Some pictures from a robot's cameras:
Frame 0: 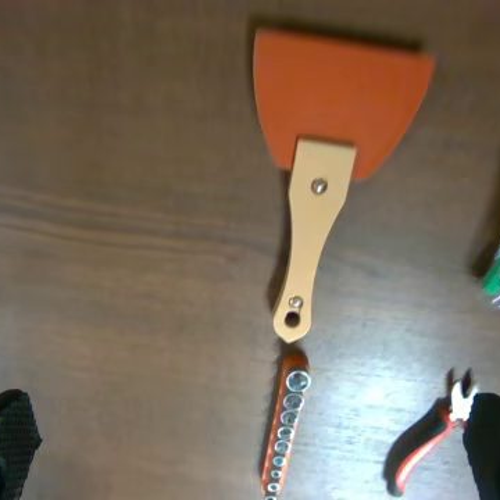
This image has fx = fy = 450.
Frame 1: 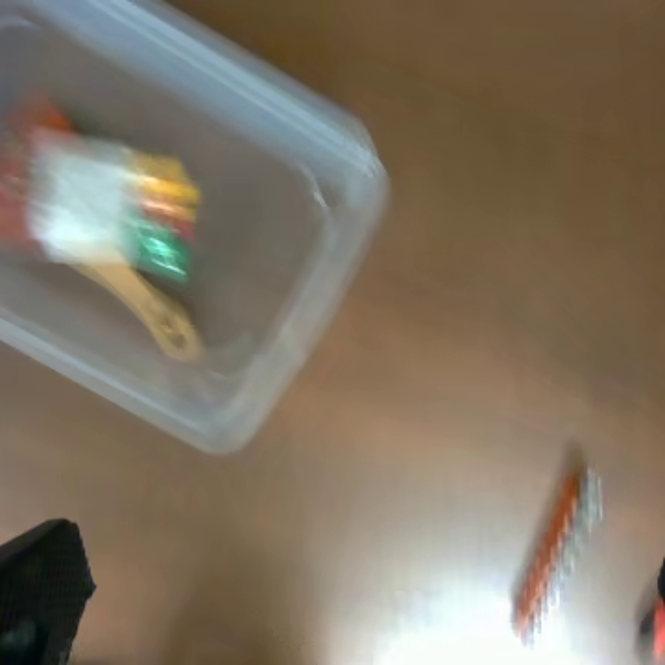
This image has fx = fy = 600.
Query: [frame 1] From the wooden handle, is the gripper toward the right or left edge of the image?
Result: right
